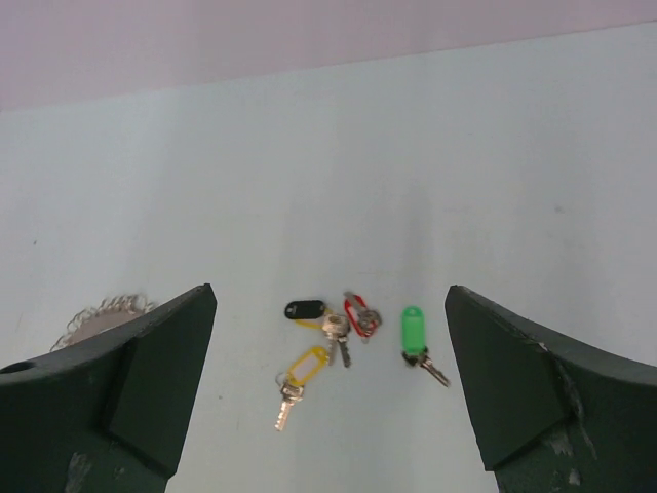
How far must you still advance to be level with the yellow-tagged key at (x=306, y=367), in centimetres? 8.9 centimetres.
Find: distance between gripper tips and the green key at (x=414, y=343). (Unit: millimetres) 275 millimetres.
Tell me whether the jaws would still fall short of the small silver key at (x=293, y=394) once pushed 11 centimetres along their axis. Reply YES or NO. NO.
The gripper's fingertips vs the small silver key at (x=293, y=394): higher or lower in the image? Higher.
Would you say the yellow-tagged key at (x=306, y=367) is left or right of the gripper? Left.
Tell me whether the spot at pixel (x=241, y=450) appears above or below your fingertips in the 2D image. Below.
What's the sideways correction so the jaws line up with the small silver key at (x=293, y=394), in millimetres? Left by 40 millimetres.
